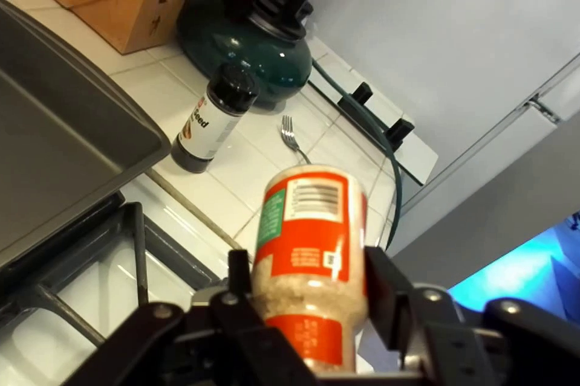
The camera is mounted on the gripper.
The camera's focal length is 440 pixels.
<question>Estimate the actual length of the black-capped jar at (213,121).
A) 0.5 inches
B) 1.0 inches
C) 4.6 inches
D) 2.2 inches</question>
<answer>C</answer>
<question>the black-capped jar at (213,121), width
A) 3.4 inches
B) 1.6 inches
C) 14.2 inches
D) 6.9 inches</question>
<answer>B</answer>
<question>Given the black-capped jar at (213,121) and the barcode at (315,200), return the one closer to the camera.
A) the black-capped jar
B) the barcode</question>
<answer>B</answer>
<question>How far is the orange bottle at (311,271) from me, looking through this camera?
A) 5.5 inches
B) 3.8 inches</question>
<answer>A</answer>
